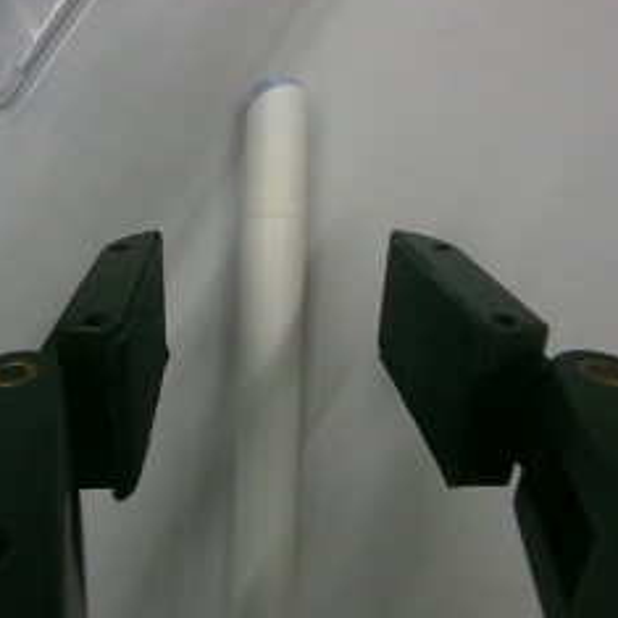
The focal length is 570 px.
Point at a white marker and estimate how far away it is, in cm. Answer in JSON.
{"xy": [274, 314], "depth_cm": 11.1}
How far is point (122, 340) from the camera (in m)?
0.074
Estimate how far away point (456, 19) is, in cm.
12.5
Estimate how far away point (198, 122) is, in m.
0.124
